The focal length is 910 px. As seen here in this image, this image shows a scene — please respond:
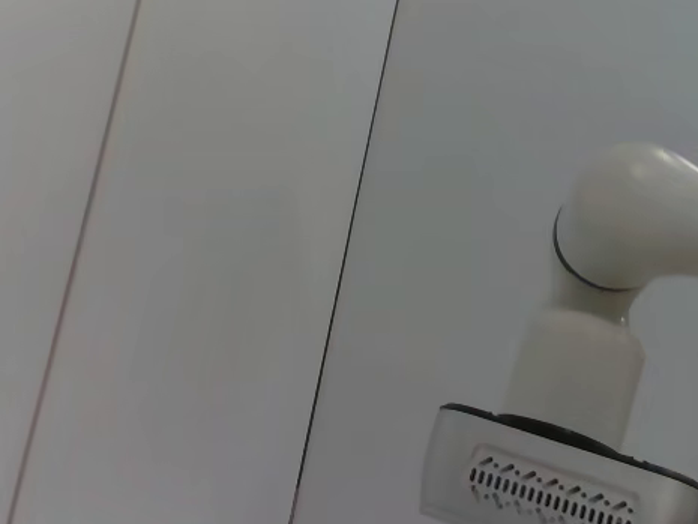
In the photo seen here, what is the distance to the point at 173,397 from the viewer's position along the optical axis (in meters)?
0.70

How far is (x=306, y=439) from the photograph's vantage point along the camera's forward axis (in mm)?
905

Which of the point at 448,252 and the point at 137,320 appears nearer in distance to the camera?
the point at 137,320

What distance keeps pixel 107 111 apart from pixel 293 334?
1.066 ft

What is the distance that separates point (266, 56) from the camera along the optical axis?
76.1 cm

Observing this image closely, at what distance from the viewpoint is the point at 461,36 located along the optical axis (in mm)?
940

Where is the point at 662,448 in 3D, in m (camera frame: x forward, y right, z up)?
(0.834, 0.286, -0.170)

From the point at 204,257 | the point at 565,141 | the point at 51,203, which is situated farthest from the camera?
the point at 565,141

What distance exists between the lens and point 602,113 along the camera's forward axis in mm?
899

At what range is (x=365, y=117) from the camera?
94.2 cm

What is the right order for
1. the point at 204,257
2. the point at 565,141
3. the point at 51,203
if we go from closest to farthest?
the point at 51,203 → the point at 204,257 → the point at 565,141

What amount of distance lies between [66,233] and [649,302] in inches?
21.39

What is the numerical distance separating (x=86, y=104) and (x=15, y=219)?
90 mm

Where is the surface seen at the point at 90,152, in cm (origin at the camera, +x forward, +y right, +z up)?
(58.6, -16.4, 7.0)

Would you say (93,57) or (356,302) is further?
(356,302)

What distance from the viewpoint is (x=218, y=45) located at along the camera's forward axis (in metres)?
0.70

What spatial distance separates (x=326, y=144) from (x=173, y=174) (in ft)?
0.78

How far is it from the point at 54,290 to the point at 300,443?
1.261 feet

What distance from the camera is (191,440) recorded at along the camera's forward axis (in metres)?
0.72

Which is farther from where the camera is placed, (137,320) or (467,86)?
(467,86)

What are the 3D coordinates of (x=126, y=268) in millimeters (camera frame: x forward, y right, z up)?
(630, -152, -4)

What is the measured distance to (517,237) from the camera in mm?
899

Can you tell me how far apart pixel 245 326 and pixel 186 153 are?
17.0cm
